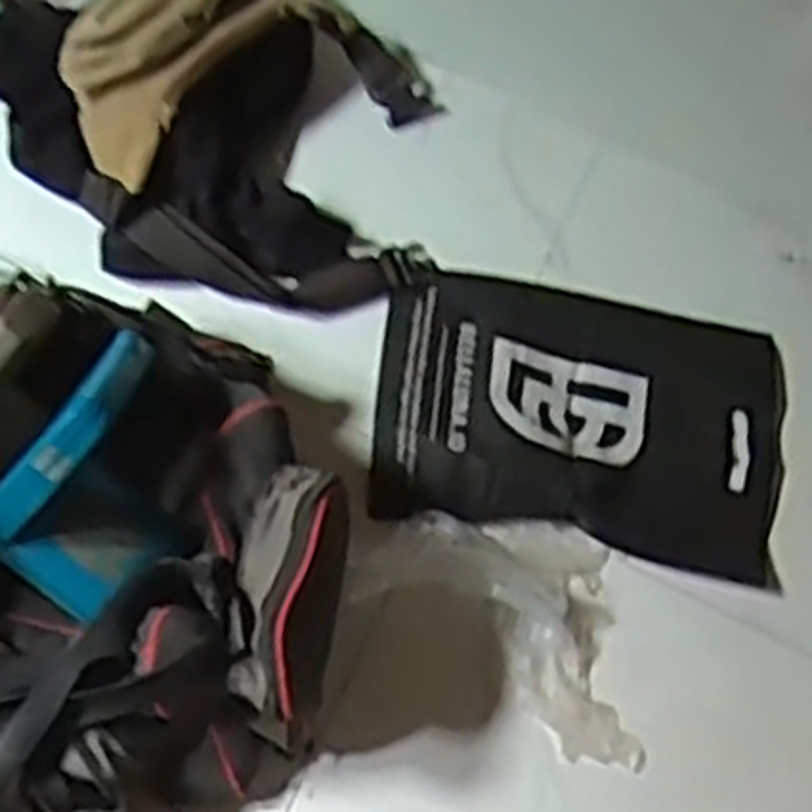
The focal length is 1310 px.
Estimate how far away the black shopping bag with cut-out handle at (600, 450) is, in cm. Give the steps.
Endpoints: (377, 388), (783, 461)
Real span ≈ 35.1 cm
Apparent span = √((783 − 377)² + (461 − 388)²) = 413 px
Distance = focal length × real span ÷ apparent span = 1310 × 35.1 ÷ 413 = 111.3 cm
